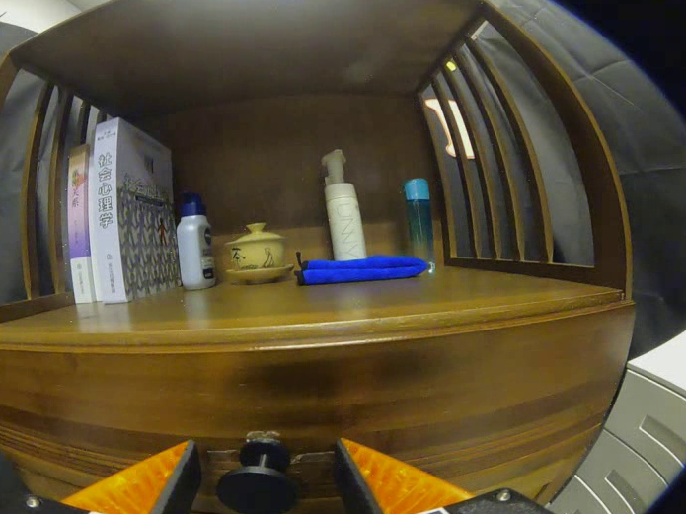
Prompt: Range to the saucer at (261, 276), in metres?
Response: About 0.368 metres from the camera.

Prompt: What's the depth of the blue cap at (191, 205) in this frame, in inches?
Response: It's roughly 14.2 inches from the lens.

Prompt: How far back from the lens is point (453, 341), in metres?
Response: I'd say 0.158 metres.

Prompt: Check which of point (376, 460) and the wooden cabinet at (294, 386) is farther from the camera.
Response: I'd go with the wooden cabinet at (294, 386).

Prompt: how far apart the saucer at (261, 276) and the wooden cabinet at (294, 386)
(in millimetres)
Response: About 240 millimetres apart.

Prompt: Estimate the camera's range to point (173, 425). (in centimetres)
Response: 13.4 centimetres.

